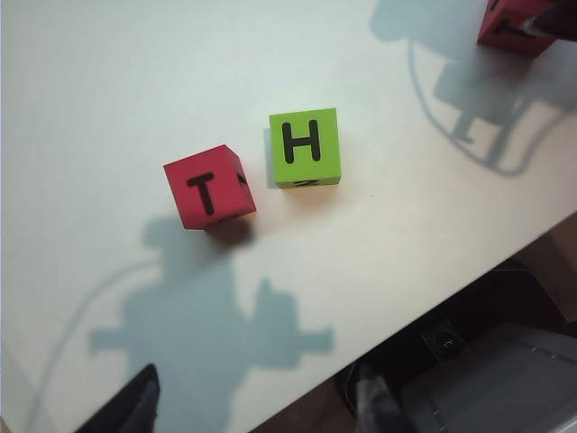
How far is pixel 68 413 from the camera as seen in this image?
0.360m

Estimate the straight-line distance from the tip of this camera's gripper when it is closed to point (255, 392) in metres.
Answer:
0.279

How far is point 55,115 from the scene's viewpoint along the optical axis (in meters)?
0.369

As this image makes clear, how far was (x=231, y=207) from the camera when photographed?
30.7 cm

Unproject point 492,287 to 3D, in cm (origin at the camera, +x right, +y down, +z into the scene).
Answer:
(45.9, 16.3, 96.0)

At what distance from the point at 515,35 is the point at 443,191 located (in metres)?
0.130

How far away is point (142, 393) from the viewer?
0.281 ft

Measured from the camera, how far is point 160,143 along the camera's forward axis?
1.188ft

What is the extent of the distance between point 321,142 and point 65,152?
9.21 inches

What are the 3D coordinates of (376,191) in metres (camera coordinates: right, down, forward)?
(0.068, -0.022, 0.348)

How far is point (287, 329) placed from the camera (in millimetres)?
349

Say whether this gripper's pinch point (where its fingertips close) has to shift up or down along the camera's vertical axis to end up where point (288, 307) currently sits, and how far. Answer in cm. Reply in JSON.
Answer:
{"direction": "down", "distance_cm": 3.9}

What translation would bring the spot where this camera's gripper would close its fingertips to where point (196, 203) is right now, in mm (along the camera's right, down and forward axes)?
(-65, -49, 213)

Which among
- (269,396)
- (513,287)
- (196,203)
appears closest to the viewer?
(196,203)

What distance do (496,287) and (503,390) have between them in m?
0.355

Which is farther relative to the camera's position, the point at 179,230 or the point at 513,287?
the point at 513,287

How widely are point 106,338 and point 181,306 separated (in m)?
0.072

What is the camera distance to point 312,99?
355 millimetres

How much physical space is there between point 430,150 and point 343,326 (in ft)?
0.545

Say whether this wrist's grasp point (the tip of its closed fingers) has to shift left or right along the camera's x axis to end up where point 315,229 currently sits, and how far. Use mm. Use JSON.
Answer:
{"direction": "right", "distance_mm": 25}

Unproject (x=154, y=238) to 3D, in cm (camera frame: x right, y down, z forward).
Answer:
(-12.4, 1.8, 36.0)

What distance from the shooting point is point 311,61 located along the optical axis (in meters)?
0.356

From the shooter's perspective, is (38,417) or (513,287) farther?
(513,287)

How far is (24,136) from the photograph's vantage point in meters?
0.371

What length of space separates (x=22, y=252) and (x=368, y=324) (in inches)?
12.25

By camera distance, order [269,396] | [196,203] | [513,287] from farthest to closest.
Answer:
1. [513,287]
2. [269,396]
3. [196,203]
